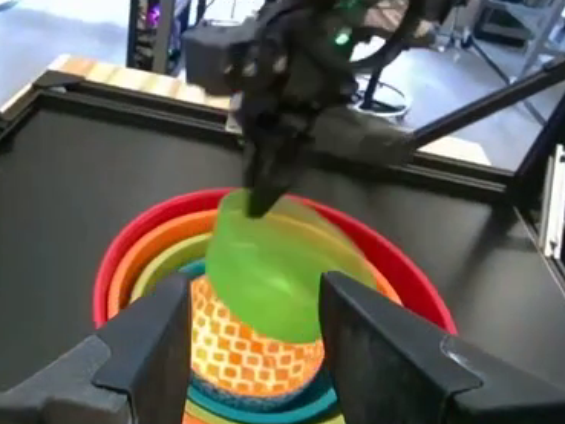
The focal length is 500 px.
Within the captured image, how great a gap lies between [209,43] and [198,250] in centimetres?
17.4

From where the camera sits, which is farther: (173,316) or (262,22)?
(262,22)

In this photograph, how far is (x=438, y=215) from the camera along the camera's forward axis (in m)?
0.714

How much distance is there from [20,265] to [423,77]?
12.607ft

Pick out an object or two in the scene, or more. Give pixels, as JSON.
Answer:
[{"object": "small green bowl", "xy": [274, 274]}]

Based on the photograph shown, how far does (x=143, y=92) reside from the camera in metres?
0.754

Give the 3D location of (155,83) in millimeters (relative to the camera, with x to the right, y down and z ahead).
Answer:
(-219, -221, 828)

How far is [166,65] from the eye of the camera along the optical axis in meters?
2.241

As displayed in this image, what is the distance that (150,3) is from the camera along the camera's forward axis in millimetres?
2506

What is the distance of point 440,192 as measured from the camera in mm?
767

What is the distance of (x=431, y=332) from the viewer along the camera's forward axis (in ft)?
0.257

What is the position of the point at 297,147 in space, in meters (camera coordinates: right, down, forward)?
(0.009, -0.043, 0.339)

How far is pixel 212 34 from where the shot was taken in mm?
319

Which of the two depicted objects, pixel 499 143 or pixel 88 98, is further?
pixel 499 143

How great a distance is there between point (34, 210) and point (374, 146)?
1.277 feet

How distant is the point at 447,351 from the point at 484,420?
18 mm

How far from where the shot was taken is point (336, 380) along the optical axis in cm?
9.8

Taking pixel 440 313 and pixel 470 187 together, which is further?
pixel 470 187
